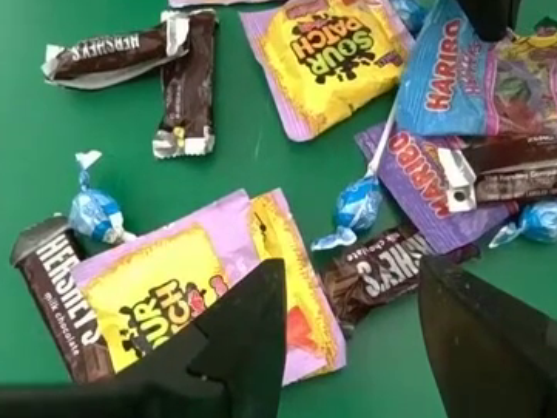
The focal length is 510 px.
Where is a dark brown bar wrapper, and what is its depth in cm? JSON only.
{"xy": [184, 136], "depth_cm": 23.8}
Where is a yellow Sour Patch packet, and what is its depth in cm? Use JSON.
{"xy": [313, 337], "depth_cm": 20.0}
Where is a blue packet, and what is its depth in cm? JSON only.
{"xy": [482, 88], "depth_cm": 23.2}
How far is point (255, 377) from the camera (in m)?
0.069
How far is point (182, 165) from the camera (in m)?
0.245
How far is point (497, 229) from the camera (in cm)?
22.7
